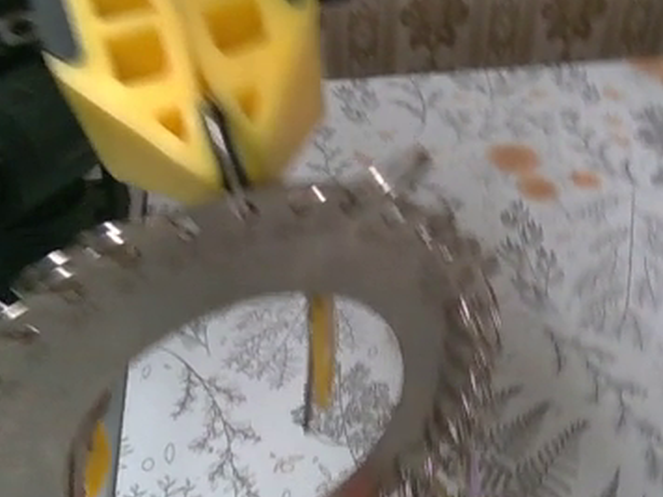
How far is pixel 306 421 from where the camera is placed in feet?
1.206

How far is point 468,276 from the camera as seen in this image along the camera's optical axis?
162 mm

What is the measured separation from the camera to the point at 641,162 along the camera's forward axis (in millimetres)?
540

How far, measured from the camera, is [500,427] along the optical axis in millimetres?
361

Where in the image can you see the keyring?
(34, 376)

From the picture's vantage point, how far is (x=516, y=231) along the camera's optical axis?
0.480 metres

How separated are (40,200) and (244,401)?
0.144m

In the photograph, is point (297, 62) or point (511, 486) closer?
point (297, 62)

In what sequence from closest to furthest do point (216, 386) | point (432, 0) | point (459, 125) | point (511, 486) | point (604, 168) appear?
point (511, 486)
point (216, 386)
point (604, 168)
point (459, 125)
point (432, 0)

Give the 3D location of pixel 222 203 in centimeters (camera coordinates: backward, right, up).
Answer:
(-13.2, -1.9, 0.8)

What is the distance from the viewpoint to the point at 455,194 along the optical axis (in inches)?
20.22

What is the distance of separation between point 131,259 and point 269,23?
0.166 feet

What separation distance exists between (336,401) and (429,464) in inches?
7.42

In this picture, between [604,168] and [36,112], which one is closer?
[36,112]

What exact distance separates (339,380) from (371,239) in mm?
250

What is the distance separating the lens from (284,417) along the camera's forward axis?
1.214 feet

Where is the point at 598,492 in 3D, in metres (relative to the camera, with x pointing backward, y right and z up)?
(-0.332, 0.125, -0.114)

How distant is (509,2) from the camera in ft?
2.325
